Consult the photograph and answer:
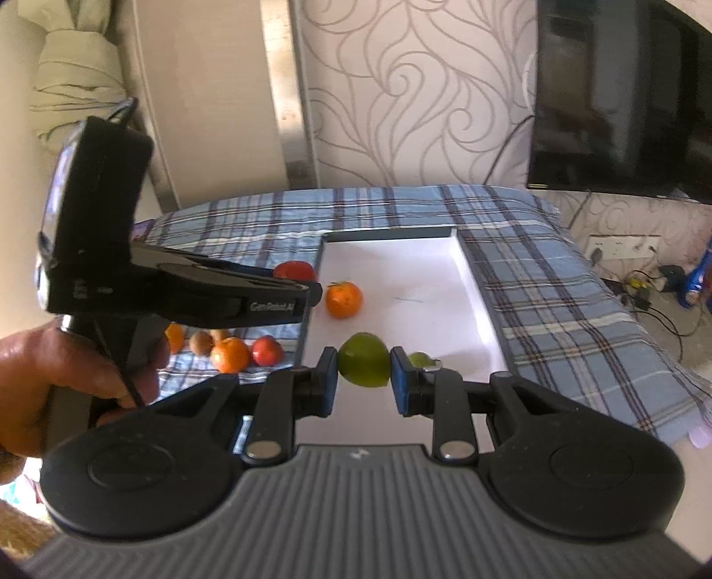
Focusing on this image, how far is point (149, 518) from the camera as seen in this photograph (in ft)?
0.11

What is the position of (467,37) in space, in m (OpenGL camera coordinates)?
(0.208, 0.469, -0.503)

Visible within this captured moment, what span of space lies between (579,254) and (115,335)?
1.796ft

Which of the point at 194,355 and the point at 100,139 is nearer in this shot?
the point at 100,139

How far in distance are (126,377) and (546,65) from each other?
0.71m

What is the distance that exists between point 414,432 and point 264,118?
23.29 inches

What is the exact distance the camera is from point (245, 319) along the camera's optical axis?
5.47 inches

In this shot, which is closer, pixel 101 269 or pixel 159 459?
pixel 159 459

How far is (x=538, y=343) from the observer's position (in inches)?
11.39

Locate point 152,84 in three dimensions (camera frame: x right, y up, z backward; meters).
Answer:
(-0.438, 0.399, -0.502)

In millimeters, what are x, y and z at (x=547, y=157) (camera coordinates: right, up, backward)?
(381, 242, -569)

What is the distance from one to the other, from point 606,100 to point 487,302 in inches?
22.77

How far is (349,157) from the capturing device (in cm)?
67.7

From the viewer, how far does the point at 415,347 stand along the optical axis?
0.30 meters

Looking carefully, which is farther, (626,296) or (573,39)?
(626,296)

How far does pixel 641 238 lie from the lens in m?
0.75

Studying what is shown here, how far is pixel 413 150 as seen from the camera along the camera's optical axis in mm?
664

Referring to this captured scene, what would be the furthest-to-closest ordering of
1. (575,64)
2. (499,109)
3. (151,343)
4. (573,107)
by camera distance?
(499,109) > (573,107) > (575,64) > (151,343)

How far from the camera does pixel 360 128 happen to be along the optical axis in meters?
0.64

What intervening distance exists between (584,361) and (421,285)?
20.0 centimetres

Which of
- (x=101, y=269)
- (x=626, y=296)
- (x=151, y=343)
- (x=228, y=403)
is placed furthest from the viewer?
(x=626, y=296)

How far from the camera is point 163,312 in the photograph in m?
0.12

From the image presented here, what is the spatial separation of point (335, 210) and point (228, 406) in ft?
1.59
